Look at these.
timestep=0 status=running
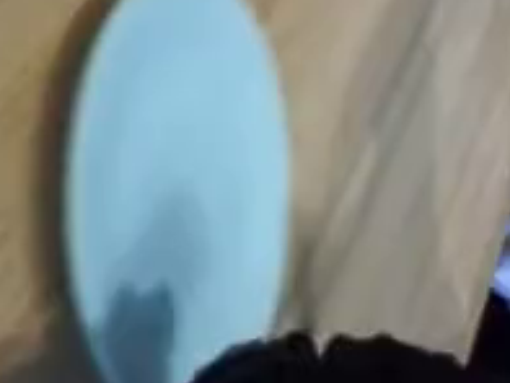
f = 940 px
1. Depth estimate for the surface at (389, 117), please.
Somewhere near 16.3 in.
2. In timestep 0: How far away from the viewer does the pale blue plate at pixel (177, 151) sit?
Estimated at 8.9 in.
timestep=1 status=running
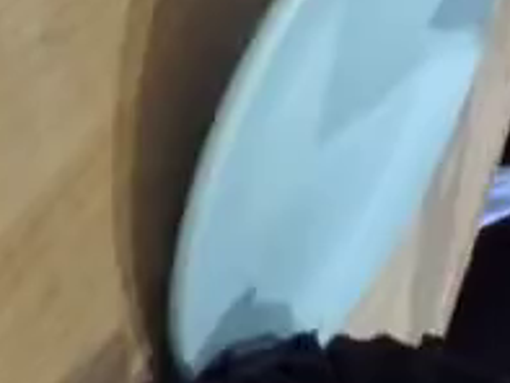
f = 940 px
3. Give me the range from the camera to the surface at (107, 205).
About 5.6 in.
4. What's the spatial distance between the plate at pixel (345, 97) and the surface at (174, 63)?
About 1.8 in apart.
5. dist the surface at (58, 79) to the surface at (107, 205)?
Looks like 1.1 in.
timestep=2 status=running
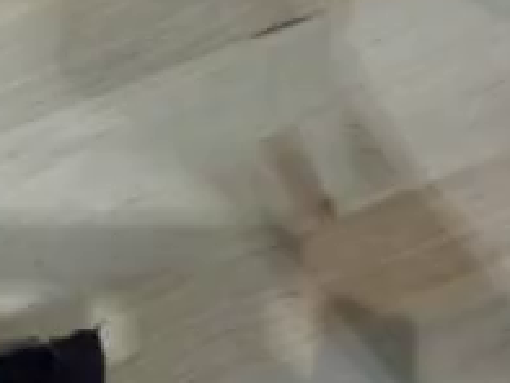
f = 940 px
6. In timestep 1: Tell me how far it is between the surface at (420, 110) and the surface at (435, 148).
Just about 0.5 in.
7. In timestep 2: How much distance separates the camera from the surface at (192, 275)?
That's 16.5 in.
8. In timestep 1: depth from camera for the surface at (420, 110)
Close to 8.2 in.
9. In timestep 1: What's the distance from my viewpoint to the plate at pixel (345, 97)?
About 7.5 in from the camera.
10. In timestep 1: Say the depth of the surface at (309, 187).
Roughly 7.5 in from the viewpoint.
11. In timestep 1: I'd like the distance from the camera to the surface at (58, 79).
Looks like 4.8 in.
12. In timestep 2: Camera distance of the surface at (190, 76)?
The depth is 17.0 in.
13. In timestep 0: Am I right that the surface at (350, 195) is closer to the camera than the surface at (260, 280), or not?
No.
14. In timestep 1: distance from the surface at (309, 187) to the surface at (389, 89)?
About 1.0 in apart.
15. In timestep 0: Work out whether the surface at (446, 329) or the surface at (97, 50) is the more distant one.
It's the surface at (446, 329).
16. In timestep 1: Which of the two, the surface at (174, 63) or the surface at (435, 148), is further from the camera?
I think the surface at (435, 148).
